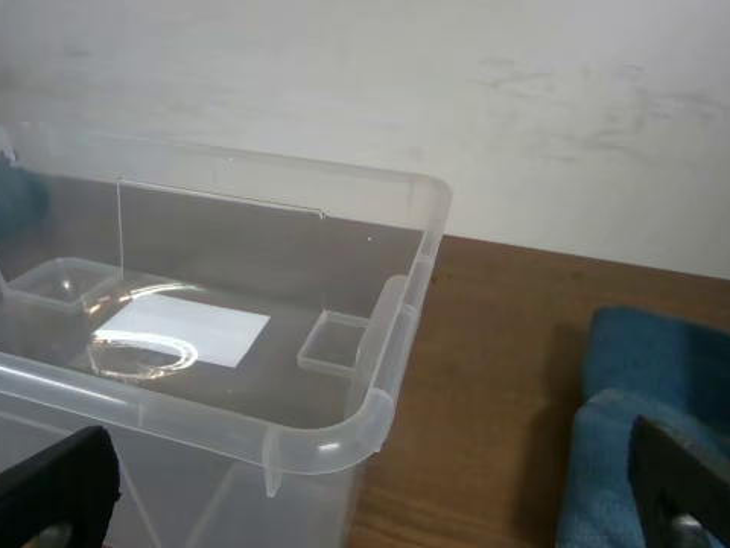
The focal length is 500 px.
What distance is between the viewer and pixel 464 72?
543mm

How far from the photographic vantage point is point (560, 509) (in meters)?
0.264

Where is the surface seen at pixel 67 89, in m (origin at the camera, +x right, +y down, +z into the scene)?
(-0.409, -0.254, 0.660)

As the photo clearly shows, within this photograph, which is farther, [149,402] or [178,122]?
[178,122]

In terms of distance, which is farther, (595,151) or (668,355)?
(595,151)

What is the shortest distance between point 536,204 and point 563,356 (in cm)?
23.1

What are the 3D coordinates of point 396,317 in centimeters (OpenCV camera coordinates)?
(1.3, 1.8, 20.6)

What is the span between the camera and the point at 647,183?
1.810 feet

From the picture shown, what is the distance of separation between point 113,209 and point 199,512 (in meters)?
0.341

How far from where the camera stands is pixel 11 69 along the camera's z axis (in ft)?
2.188

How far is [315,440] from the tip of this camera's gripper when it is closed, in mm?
56

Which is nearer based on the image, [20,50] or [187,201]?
[187,201]

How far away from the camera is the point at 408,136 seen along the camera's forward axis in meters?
0.588

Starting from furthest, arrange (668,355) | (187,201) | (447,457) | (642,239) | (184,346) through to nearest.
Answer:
1. (642,239)
2. (187,201)
3. (184,346)
4. (668,355)
5. (447,457)

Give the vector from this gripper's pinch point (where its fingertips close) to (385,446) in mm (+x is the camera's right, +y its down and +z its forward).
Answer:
(16, 77, 224)

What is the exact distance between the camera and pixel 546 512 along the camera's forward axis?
28.7cm

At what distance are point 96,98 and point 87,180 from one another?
0.288 m

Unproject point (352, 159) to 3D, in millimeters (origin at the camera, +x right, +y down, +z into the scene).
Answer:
(-16, -143, 615)

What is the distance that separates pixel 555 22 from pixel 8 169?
1.764 ft

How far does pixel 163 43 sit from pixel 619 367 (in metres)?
0.610

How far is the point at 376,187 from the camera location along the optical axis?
382mm

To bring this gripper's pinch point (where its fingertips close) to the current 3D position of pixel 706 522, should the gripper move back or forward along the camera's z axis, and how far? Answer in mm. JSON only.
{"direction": "back", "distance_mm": 21}

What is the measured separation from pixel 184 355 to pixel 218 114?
14.57 inches

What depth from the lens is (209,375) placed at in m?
0.361

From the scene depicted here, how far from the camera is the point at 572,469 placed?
0.278 meters

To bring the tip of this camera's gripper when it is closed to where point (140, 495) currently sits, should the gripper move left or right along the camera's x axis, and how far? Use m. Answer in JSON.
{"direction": "left", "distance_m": 0.089}

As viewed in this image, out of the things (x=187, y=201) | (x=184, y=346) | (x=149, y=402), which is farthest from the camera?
(x=187, y=201)
